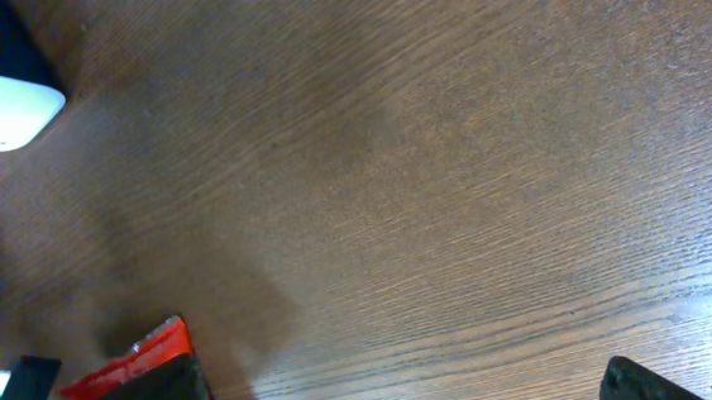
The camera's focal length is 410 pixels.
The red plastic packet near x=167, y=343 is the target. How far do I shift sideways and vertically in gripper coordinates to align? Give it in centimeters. Aligning the claw with the red plastic packet near x=167, y=343 in the tool frame takes 18.4 centimeters to the left and 14.5 centimeters down.
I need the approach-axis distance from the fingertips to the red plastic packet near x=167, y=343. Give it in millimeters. The forward offset of the red plastic packet near x=167, y=343 from the gripper's fingertips along the gripper's axis is 179 millimeters.
